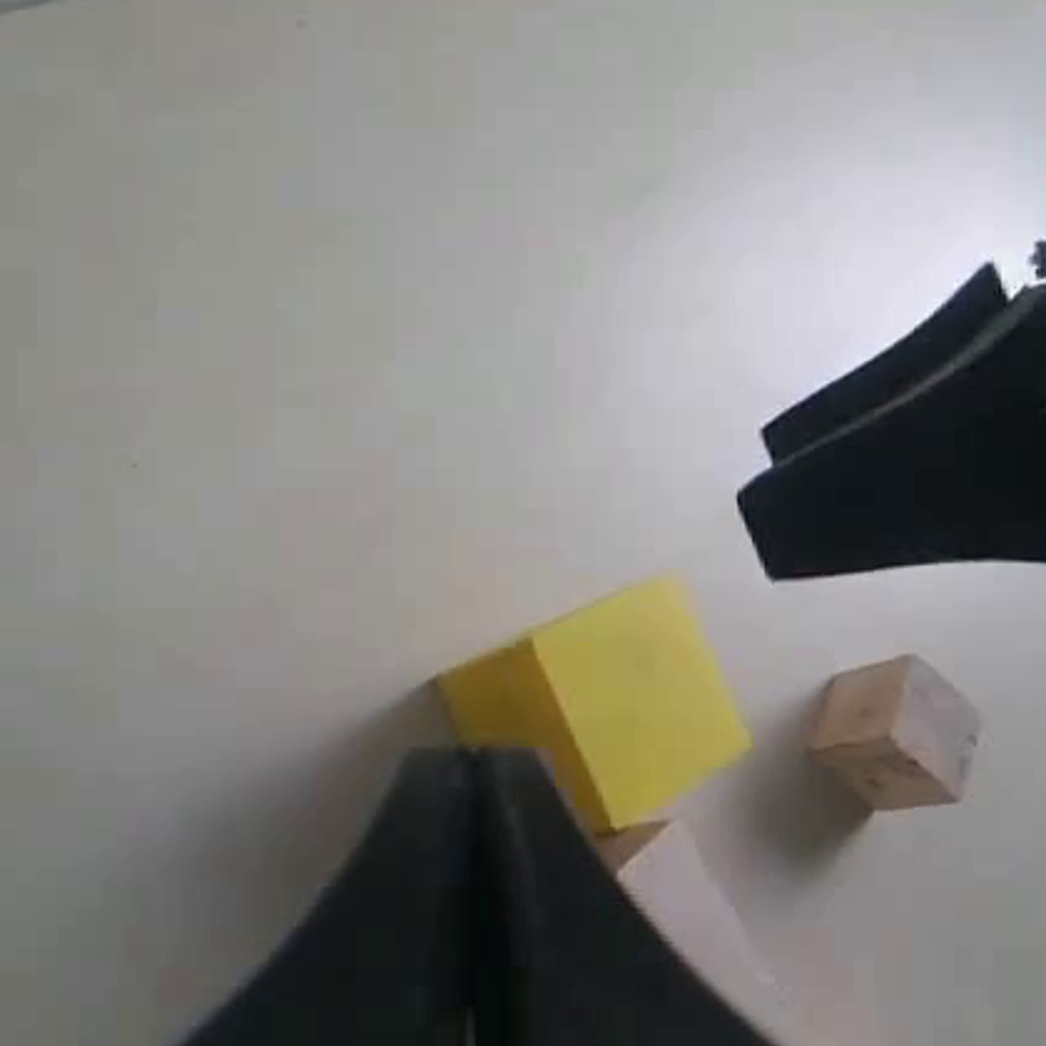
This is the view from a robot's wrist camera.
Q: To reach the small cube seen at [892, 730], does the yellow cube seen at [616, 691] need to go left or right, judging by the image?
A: right
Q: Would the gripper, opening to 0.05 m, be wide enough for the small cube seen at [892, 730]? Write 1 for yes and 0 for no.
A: 0
